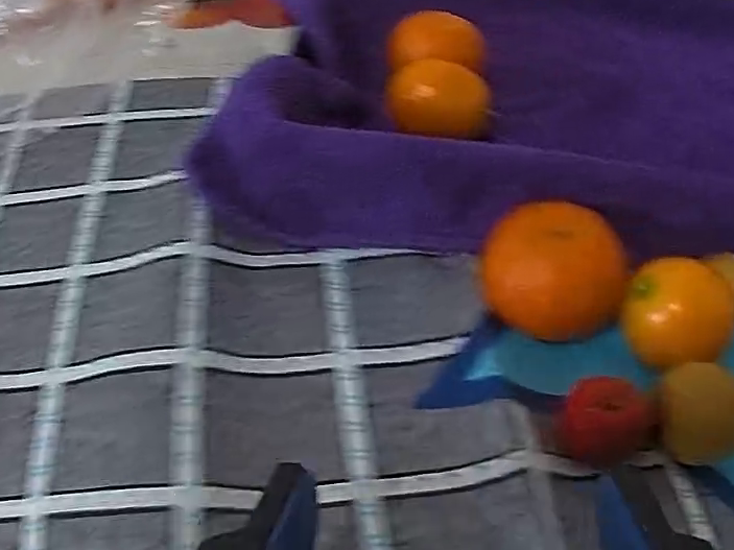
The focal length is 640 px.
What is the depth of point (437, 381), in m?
0.17
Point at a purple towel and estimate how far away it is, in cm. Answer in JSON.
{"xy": [662, 105], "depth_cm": 27.4}
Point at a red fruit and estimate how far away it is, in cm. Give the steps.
Pixel: (604, 426)
Edge pixels: (561, 406), (650, 438)
Size in the image = sqrt((650 - 561)^2 + (438 - 406)^2) = 95 px
Physical size: about 2.4 cm
Distance = focal length * physical size / size in the image = 640 * 2.4 / 95 = 16.2 cm
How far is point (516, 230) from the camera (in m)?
0.17
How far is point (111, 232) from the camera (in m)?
0.18
